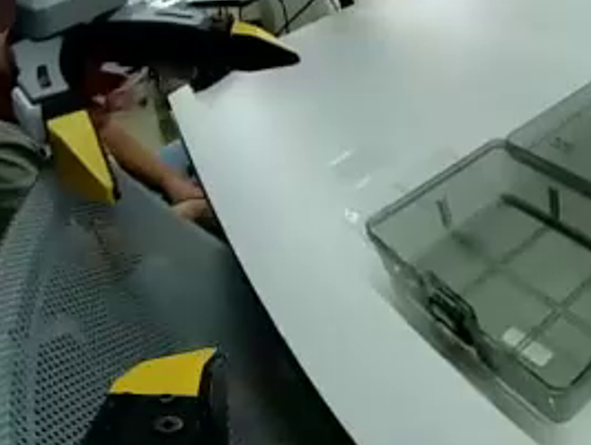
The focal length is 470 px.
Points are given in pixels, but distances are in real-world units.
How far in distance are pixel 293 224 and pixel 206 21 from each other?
0.182 metres

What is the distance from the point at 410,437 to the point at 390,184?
0.219 meters

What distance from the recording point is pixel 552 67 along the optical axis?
1.400ft

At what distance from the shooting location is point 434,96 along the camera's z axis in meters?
0.465

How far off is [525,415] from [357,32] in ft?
2.144

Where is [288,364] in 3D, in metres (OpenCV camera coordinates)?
(-0.009, 0.098, 0.319)

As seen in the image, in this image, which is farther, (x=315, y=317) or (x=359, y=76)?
(x=359, y=76)

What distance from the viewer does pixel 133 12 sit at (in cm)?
27.8

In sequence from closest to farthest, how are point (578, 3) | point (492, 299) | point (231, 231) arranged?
point (492, 299), point (231, 231), point (578, 3)

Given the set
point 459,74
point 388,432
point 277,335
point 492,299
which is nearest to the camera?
point 388,432

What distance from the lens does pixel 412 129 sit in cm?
43.5

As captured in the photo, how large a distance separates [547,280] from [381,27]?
0.561 meters

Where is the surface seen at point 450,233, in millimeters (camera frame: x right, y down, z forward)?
(107, 9, 313)

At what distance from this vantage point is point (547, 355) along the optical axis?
0.218 meters

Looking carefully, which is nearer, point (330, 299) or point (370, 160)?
point (330, 299)

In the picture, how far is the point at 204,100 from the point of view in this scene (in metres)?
0.706

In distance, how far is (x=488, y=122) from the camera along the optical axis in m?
0.396

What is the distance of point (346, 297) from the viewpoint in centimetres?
31.4

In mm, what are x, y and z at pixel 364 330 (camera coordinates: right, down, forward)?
(40, 68, 287)

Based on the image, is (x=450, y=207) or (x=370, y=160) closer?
(x=450, y=207)

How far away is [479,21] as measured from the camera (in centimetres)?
58.8

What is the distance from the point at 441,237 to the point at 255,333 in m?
0.150

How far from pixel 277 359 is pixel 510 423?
163 mm
